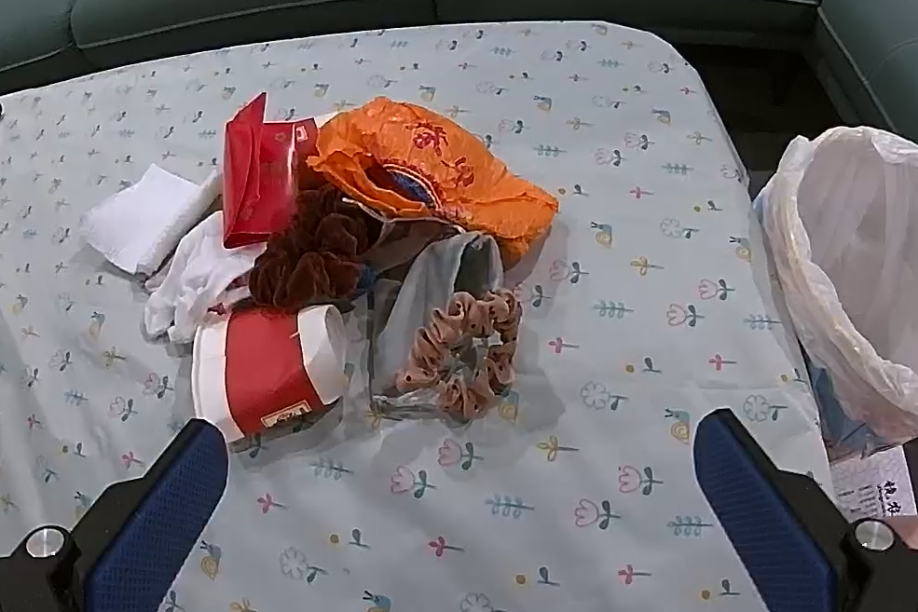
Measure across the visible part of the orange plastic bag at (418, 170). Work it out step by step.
Actual span: about 15.3 cm
Endpoints: (326, 124), (545, 233)
Span in the image = sqrt((545 - 326)^2 + (233 - 124)^2) = 245 px
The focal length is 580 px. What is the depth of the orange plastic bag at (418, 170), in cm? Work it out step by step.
Distance = focal length * actual span / span in the image = 580 * 15.3 / 245 = 36.2 cm
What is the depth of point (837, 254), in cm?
46.5
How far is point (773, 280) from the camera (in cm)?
33.3
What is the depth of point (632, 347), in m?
0.320
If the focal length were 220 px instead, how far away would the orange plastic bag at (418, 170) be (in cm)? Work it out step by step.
Distance = focal length * actual span / span in the image = 220 * 15.3 / 245 = 13.7 cm
